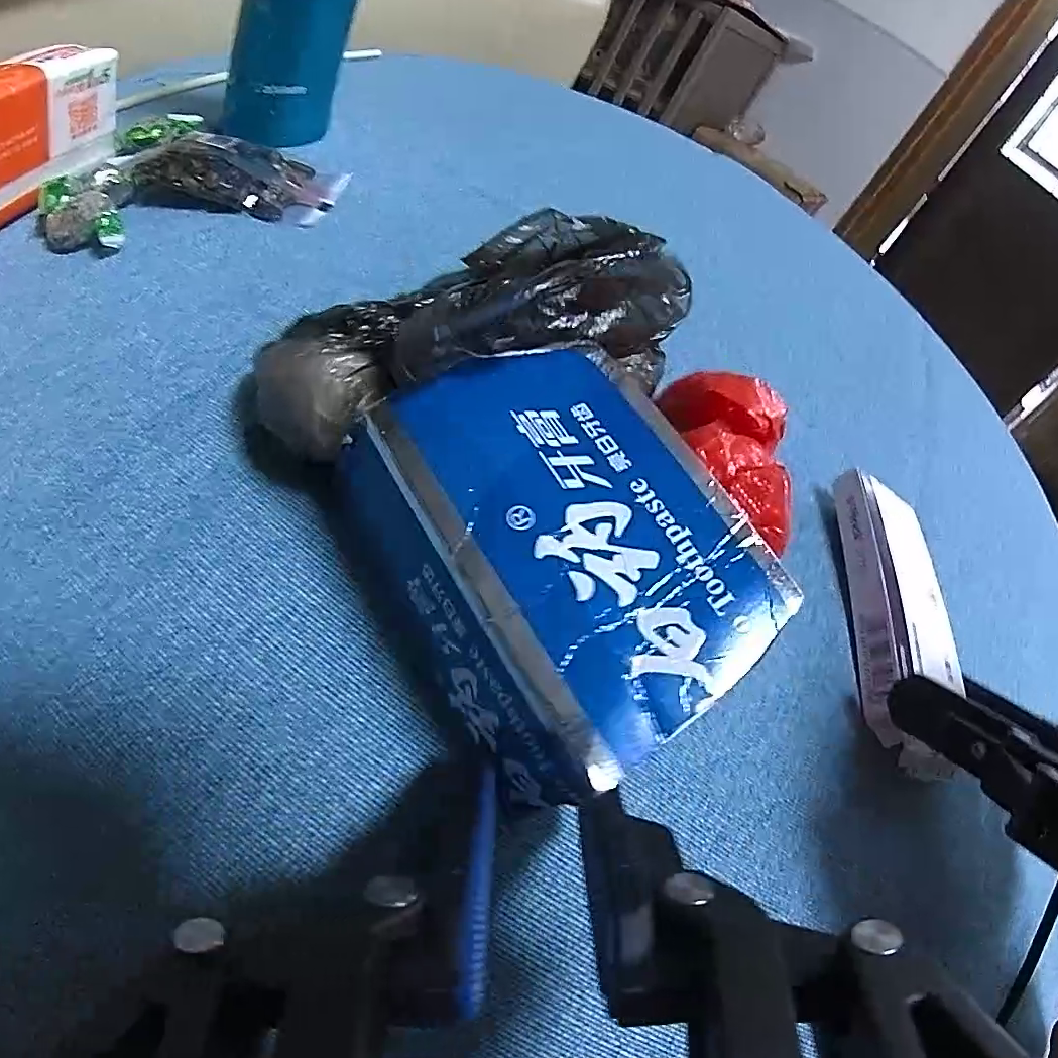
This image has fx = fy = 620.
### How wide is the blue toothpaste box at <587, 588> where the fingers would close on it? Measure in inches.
2.6 in

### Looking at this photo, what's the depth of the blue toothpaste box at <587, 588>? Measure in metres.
Its depth is about 0.110 m.

